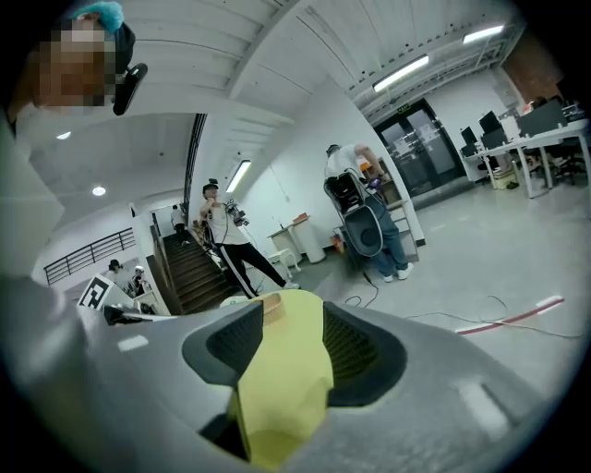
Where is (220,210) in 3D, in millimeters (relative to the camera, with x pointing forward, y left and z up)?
(1387, 782, 239)

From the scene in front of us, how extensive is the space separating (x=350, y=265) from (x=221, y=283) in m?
2.528

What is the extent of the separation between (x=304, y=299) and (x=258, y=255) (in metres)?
1.088

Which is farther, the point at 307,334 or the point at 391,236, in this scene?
the point at 391,236

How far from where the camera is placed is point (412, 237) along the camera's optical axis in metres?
1.273

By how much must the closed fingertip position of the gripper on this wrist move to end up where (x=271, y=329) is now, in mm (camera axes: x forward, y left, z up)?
(244, 53, -227)

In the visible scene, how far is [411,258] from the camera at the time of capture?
1.319 meters

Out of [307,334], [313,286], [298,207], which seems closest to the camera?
[307,334]

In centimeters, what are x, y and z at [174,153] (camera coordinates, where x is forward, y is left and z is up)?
(394.3, 457.7, 303.0)

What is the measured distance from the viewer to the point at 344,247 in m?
2.120

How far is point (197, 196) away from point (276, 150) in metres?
2.044

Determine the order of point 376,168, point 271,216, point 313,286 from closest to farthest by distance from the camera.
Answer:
point 376,168 → point 313,286 → point 271,216

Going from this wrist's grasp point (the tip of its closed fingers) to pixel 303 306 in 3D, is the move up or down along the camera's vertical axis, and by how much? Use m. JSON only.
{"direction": "down", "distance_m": 0.186}

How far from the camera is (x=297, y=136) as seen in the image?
2140 mm

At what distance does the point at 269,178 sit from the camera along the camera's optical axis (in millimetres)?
2874

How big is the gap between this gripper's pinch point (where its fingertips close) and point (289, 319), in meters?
0.336

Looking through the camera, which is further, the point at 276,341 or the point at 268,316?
the point at 268,316

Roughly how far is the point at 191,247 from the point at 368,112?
6.101 metres

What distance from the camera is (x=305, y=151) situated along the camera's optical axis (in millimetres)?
2164

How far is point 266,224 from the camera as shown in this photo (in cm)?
336.2

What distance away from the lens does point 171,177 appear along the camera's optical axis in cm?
465.0

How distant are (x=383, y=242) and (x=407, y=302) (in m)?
0.593

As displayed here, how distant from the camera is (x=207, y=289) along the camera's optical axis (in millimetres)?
2431

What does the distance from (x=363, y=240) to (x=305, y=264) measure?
133.7cm

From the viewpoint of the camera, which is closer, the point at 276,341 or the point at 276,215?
the point at 276,341

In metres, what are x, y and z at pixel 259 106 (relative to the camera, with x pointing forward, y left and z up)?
(1.512, 0.470, 1.750)

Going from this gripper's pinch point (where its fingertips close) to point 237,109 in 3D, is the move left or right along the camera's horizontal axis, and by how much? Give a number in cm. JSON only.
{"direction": "left", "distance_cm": 69.4}
